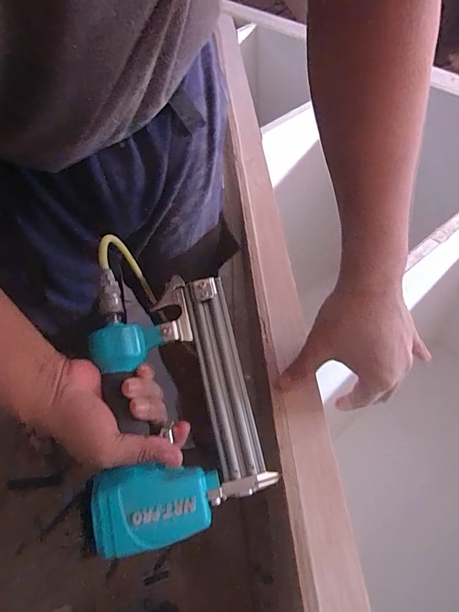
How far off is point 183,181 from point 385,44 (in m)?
0.278

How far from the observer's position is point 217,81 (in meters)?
0.487

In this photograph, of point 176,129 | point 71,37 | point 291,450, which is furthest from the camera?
point 176,129

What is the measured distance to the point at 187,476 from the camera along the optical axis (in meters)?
0.338

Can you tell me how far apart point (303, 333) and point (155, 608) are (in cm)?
69.4

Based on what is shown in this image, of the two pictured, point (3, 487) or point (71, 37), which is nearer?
point (71, 37)

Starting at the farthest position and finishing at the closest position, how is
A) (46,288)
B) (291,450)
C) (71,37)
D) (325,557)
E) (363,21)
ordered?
1. (46,288)
2. (291,450)
3. (325,557)
4. (363,21)
5. (71,37)

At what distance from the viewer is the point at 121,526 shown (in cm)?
31.2

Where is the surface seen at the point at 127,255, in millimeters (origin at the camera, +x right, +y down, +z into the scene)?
(-138, -68, 535)

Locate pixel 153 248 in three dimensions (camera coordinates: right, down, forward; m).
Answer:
(-0.104, -0.078, 0.544)

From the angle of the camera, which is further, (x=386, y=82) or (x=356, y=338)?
(x=356, y=338)

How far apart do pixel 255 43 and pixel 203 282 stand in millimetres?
842

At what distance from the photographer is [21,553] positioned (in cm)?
81.6

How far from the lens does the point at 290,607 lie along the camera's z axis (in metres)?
0.745

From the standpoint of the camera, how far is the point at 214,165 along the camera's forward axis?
52.6cm

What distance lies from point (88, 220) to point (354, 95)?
326mm

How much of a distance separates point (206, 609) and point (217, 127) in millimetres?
835

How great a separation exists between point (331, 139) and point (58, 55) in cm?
21.2

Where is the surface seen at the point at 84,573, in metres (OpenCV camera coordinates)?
(-0.312, 0.575, 0.836)

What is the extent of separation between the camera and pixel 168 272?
0.581 metres

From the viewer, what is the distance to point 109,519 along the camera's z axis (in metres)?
0.314

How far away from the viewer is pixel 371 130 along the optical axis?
0.995 ft

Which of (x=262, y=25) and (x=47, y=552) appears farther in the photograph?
(x=262, y=25)
